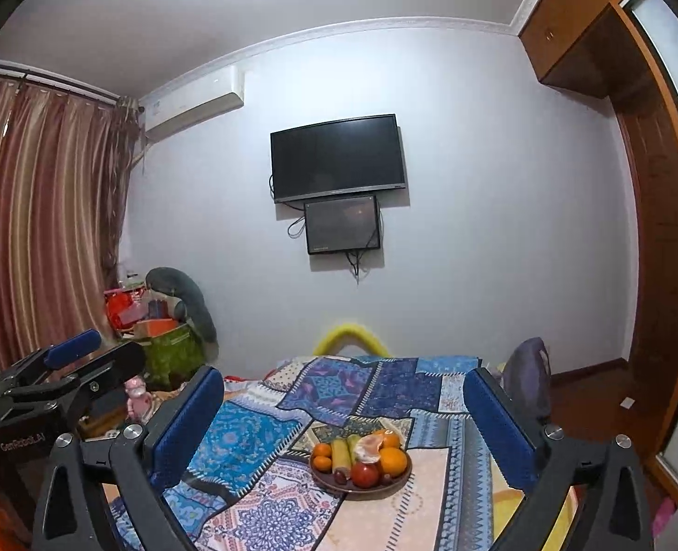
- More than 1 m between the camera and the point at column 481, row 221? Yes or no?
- Yes
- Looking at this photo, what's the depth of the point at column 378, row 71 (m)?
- 1.45 m
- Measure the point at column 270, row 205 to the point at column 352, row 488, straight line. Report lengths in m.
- 1.54 m
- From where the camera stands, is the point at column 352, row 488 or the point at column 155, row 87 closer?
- The point at column 352, row 488
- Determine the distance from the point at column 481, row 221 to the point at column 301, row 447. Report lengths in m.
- 1.42 m
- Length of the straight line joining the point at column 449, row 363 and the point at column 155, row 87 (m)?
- 2.77 m
